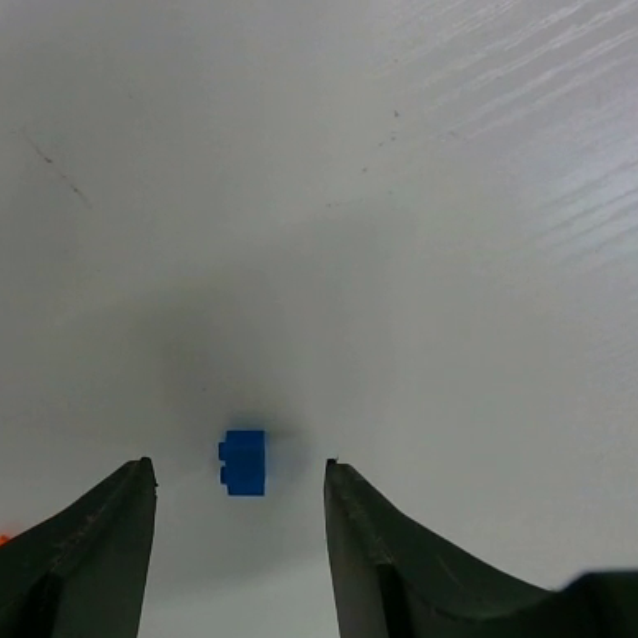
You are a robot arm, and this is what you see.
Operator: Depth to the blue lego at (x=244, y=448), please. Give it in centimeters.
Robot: 16.3 cm
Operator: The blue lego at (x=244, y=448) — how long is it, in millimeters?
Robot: 17 mm
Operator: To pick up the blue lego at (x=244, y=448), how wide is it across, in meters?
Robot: 0.011 m
